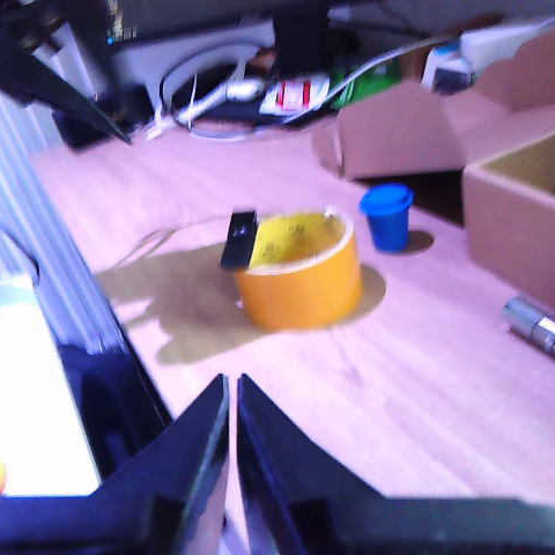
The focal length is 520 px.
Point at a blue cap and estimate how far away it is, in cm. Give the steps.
Location: (386, 198)
Edges: (360, 204), (412, 194)
Apparent span = sqrt((412 - 360)^2 + (204 - 194)^2) = 53 px
Actual span ≈ 3.6 cm
Distance = focal length * actual span / apparent span = 520 * 3.6 / 53 = 35.3 cm
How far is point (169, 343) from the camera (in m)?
0.38
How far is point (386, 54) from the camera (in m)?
0.69
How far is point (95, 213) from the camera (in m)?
0.65
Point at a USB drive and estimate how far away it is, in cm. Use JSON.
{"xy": [241, 239], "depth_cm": 34.9}
